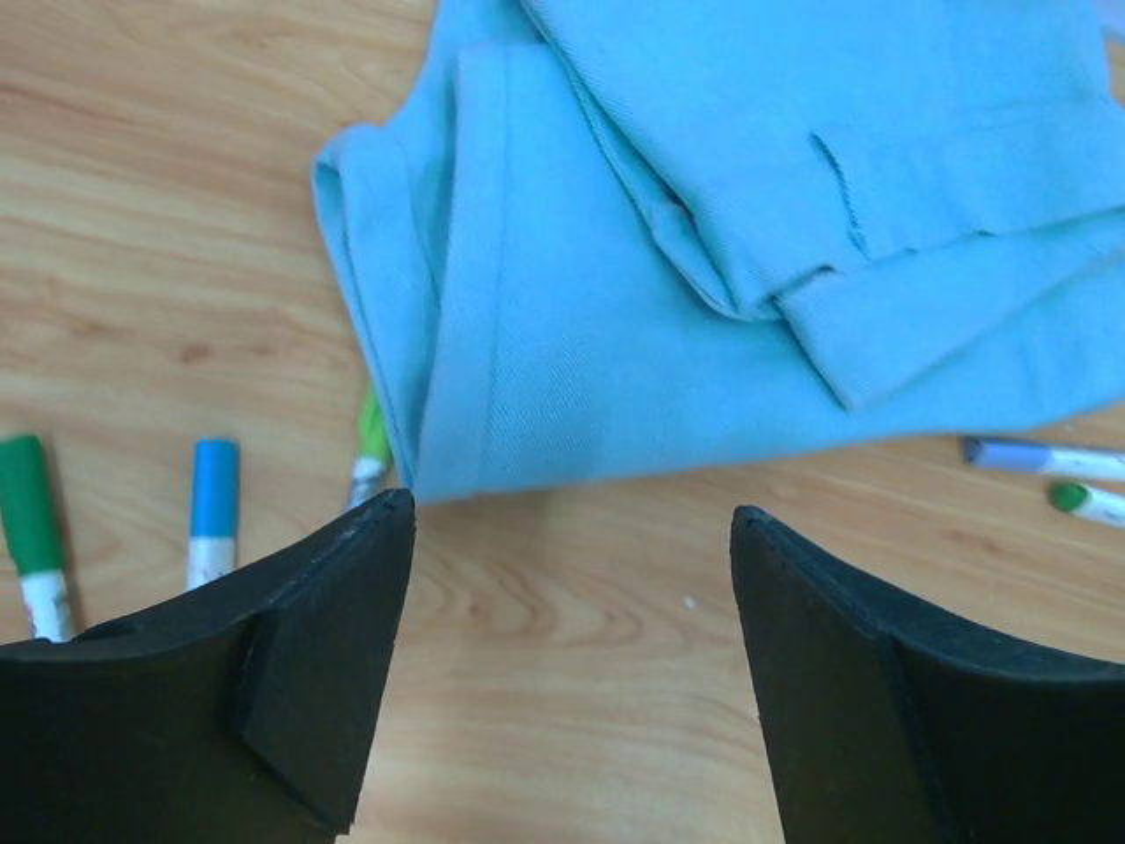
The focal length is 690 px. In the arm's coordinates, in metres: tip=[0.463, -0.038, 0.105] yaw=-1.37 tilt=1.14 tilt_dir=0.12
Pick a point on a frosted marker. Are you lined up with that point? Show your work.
Frosted marker: at (217, 456)
Where the gripper would land, going straight down: (524, 548)
Gap right in the picture ≈ -0.098 m
Gap up in the picture ≈ 0.023 m
Picture right, in the arm's axes = (cos(yaw), sin(yaw)) = (cos(-1.37), sin(-1.37)) = (0.199, -0.980)
Picture up, in the arm's axes = (-sin(yaw), cos(yaw)) = (0.980, 0.199)
Move = gap right × picture right + gap up × picture up = -0.098 × (0.199, -0.980) + 0.023 × (0.980, 0.199) = (0.003, 0.101) m
Target = tip + move = (0.463, -0.038) + (0.003, 0.101) = (0.466, 0.063) m
Length of the move = √(0.003² + 0.101²) = 0.101 m
Lined up (within 0.02 m)? 0.101 ≥ 0.02, so no
